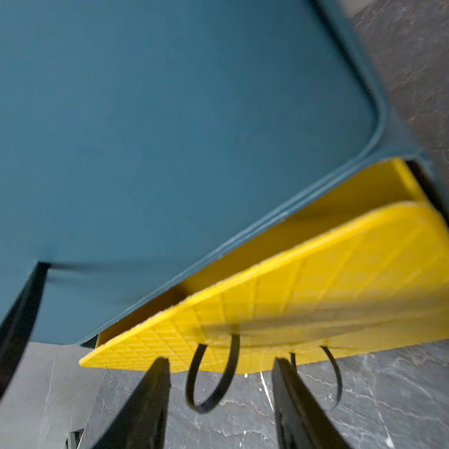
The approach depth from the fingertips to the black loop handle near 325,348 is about 41 millimetres.
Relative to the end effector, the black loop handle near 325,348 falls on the right.
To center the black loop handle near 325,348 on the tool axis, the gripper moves 54 millimetres to the right and 38 millimetres down.
